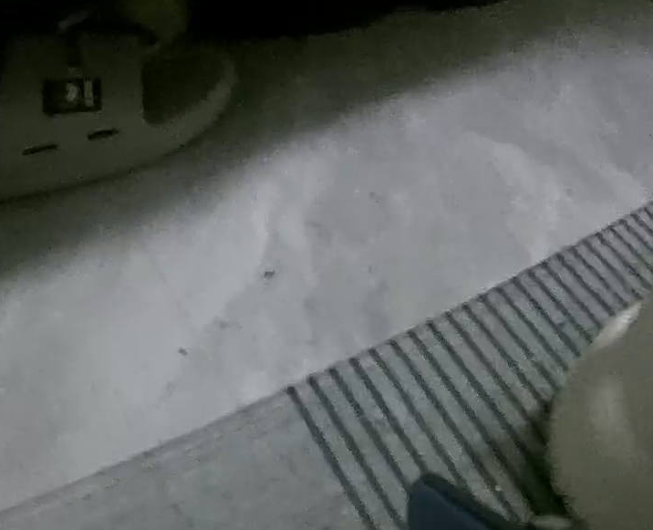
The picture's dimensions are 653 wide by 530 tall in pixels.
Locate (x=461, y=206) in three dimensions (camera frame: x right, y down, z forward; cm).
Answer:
(7.1, -3.1, 35.0)

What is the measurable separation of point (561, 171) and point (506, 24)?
0.543ft

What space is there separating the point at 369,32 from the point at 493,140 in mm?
144

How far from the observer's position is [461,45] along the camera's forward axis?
1.488ft

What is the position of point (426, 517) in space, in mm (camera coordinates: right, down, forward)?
(22, 50, 130)

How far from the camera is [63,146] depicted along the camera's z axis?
1.203 feet

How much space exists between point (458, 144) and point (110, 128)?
20.0 cm

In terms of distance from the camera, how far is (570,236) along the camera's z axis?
0.333 meters

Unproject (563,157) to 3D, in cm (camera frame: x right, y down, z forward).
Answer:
(13.8, -6.3, 37.3)

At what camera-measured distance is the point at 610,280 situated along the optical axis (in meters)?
0.314

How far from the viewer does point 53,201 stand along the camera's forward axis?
0.382 meters

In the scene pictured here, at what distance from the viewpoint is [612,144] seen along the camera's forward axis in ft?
1.250

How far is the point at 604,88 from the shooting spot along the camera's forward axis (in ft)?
1.373

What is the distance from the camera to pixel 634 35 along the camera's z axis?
1.540ft

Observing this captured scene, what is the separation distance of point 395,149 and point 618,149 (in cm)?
13.8

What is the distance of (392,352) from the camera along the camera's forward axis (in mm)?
300

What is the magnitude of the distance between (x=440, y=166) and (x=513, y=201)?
4.7 centimetres
